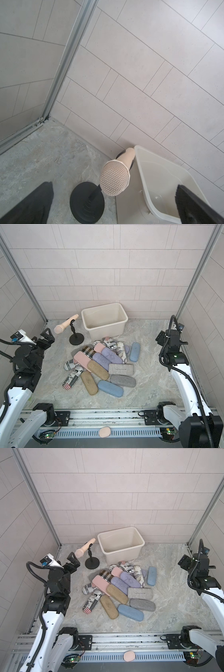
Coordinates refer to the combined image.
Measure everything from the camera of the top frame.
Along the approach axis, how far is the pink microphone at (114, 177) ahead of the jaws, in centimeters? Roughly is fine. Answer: 7
